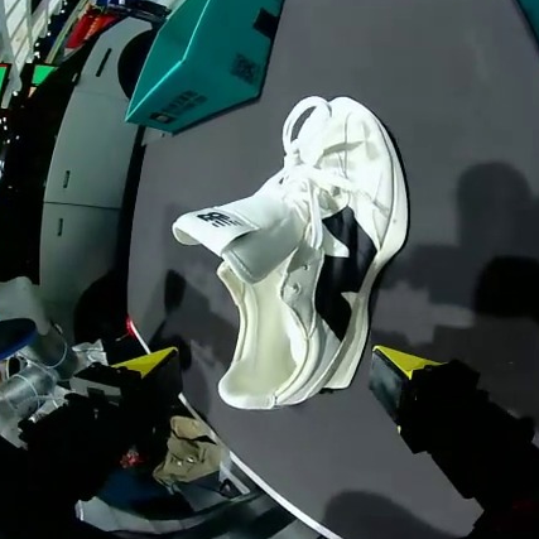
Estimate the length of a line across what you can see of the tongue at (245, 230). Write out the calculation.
Actual size ≈ 5.5 cm
Endpoints: (209, 208), (288, 257)
Apparent size = √((288 - 209)² + (257 - 208)²) = 93 px
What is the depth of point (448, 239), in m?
0.189
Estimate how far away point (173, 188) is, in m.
0.582
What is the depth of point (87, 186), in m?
1.925
